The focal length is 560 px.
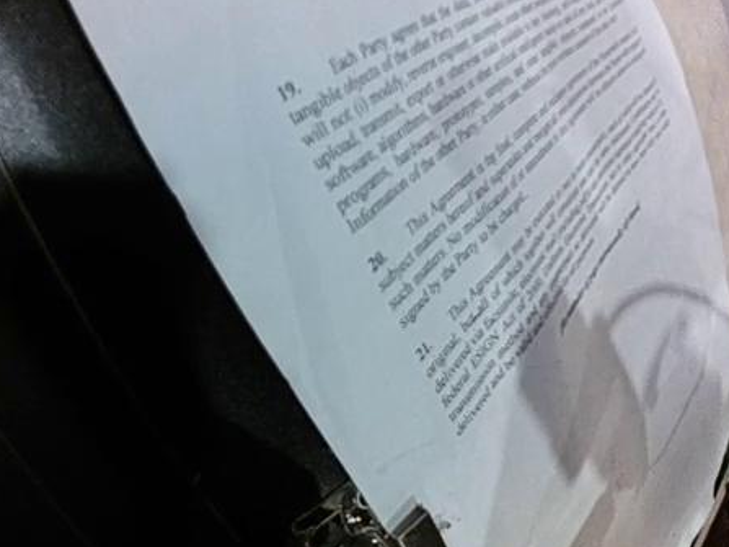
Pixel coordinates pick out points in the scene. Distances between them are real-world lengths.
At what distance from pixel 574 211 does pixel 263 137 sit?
0.10m

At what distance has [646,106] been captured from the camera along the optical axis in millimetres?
193

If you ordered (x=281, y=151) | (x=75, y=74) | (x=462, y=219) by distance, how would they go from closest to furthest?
(x=75, y=74), (x=281, y=151), (x=462, y=219)

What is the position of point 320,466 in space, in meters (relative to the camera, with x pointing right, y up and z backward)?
(-0.008, -0.035, -0.096)

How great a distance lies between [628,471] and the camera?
18.2 centimetres

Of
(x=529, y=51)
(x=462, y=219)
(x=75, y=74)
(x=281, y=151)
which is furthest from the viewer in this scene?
(x=529, y=51)

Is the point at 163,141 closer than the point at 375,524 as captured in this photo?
Yes

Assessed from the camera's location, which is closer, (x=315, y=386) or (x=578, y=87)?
(x=315, y=386)

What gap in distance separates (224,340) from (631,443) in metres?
0.16

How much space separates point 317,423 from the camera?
0.10 metres

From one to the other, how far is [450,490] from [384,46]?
0.10 m

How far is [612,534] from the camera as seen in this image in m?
0.18

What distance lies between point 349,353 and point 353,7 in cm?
6.8

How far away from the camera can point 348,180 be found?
98 millimetres

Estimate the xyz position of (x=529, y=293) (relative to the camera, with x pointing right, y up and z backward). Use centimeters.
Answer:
(4.0, -0.5, -13.2)

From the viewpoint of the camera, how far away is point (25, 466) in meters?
0.07

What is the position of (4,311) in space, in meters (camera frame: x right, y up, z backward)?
(-0.048, -0.005, -0.063)

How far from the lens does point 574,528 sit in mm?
157

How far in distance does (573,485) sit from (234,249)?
0.415 ft

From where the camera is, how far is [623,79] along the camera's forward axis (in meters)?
0.18

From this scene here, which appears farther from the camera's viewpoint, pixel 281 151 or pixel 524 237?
pixel 524 237

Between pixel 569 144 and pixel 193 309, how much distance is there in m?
0.12

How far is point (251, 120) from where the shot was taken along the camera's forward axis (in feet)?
0.28
